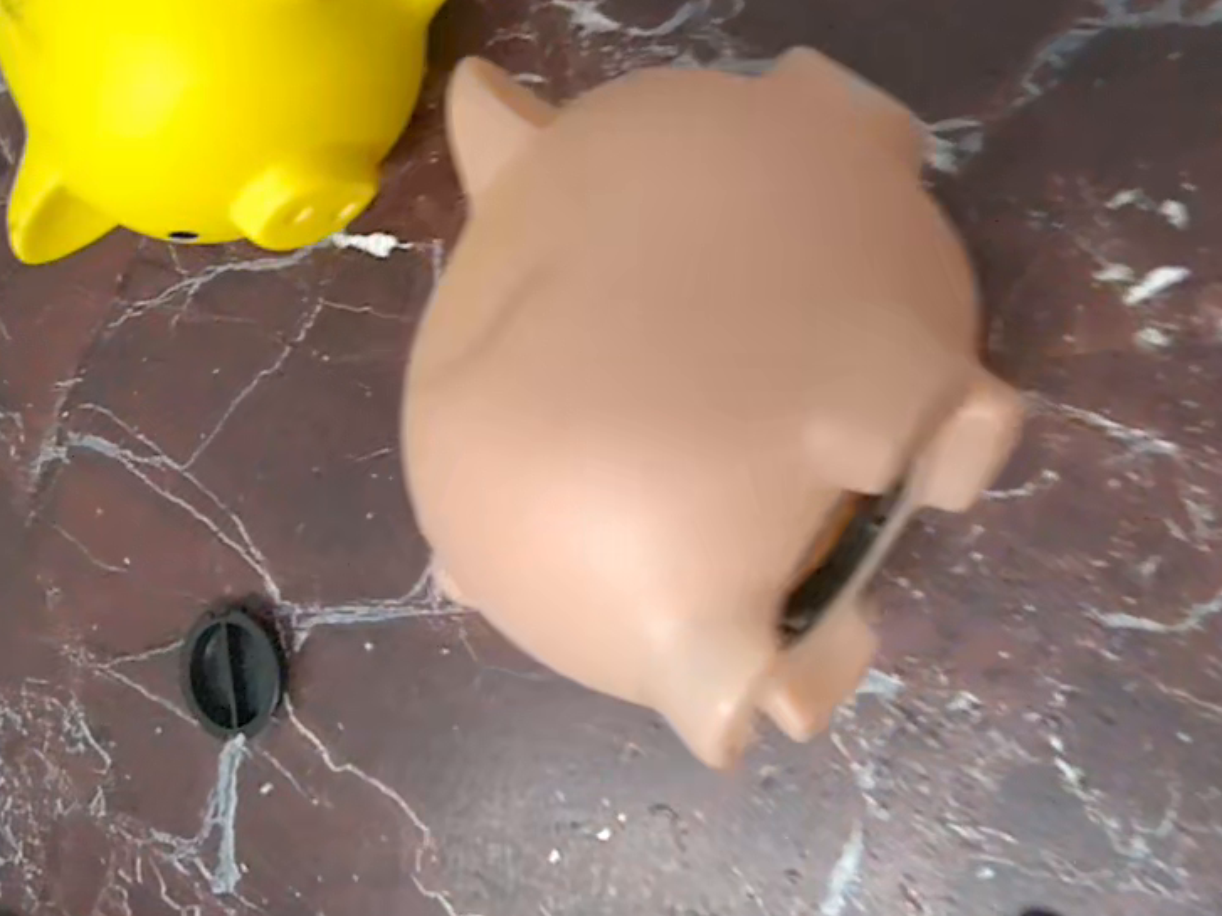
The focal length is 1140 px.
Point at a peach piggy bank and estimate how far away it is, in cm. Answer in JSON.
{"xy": [695, 399], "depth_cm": 18.2}
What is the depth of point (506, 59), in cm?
30.8
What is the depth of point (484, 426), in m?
0.197
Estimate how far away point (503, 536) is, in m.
0.196
